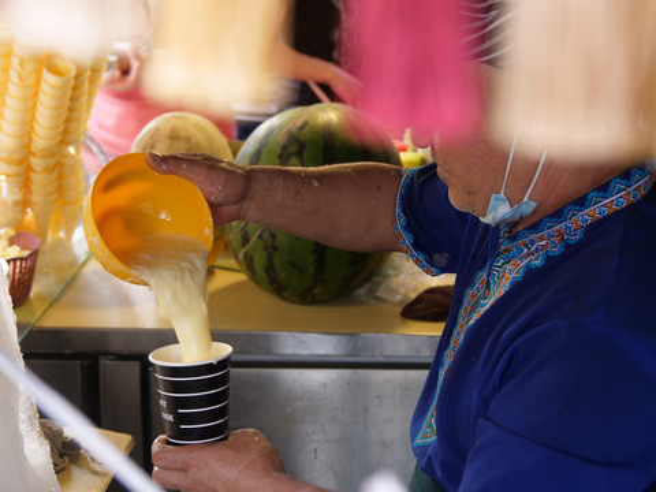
Can the hand, opened 0.084 m, get around the orange bowl at <140, 212>? Write 1 for yes and 0 for no.
0
width of the watermelon at <290, 250>?
Approx. 0.24 m.
How long is the paper cup at <193, 394> from one end to the other?
Approx. 0.09 m.
Longest visible extent of the yellow melon at <186, 141>?
Approx. 0.20 m.
narrower than 0.2 m, the yellow melon at <186, 141>? Write 1 for yes and 0 for no.
1
Which is farther from the spot the photo was taken from, the watermelon at <290, 250> or the paper cup at <193, 394>?
The watermelon.
